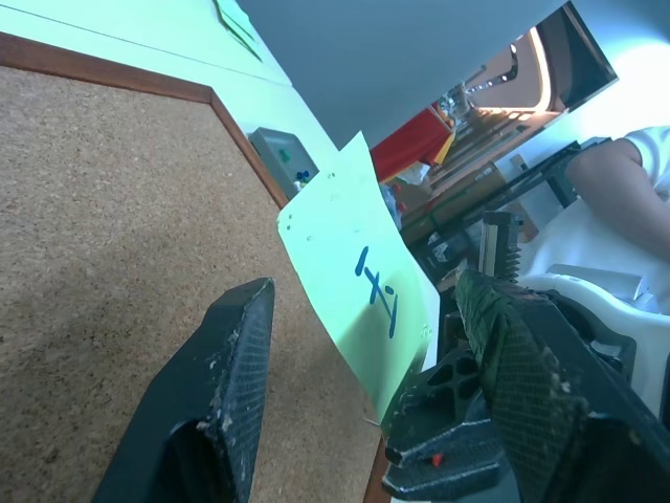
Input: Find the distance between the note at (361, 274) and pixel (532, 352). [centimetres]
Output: About 6.2 centimetres apart.
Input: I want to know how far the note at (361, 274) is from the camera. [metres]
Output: 0.124 metres from the camera.
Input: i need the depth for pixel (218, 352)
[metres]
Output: Depth: 0.068 metres.
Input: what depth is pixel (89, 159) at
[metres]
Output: It's 0.180 metres away.
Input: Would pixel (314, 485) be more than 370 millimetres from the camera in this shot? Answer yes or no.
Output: no
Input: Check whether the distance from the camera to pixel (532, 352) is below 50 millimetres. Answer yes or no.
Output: no
